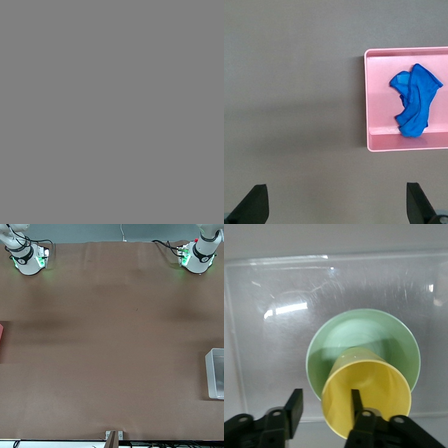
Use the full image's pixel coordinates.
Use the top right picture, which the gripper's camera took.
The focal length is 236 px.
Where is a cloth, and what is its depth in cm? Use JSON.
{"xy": [414, 100], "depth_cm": 60.6}
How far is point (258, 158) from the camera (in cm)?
67.1
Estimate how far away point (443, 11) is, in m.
0.60
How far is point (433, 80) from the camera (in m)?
0.61
